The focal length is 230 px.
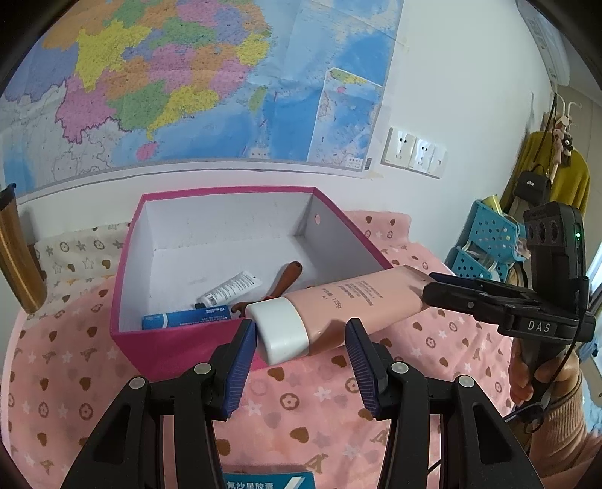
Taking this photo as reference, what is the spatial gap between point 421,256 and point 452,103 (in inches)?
16.74

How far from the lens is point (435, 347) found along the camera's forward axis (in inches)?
11.79

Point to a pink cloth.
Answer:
(75,357)

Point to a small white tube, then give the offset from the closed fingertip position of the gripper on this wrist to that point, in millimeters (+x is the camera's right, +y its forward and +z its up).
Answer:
(229, 287), offset (-97, 169, 4)

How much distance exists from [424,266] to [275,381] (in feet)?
1.354

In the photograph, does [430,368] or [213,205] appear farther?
[213,205]

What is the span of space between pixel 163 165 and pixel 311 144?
9.81 inches

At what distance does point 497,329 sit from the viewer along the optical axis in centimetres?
34.7

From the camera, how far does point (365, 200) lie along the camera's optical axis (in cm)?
49.7

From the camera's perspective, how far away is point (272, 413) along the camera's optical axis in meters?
0.200

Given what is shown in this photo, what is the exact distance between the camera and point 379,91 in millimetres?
335

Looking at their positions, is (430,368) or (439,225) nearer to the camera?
(430,368)

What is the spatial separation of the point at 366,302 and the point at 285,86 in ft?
1.113

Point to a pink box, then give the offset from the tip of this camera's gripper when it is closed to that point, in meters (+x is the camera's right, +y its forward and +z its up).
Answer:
(180,342), offset (-0.093, 0.023, -0.025)

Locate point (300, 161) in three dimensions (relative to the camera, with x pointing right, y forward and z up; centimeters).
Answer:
(-0.3, 38.3, 18.2)

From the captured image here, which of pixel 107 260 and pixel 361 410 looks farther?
pixel 107 260

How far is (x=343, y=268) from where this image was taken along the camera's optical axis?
1.134ft

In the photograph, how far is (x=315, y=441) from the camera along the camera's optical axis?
0.182 m

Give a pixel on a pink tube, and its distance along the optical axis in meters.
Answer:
[349, 305], 0.134 meters

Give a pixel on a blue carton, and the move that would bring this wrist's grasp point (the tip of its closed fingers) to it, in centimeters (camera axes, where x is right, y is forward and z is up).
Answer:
(187, 318), offset (-12.8, 10.3, -2.6)

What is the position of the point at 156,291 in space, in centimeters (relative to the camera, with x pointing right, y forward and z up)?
(-20.5, 27.9, -3.7)

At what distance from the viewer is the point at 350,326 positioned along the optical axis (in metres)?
0.110

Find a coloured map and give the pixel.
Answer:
(169,75)
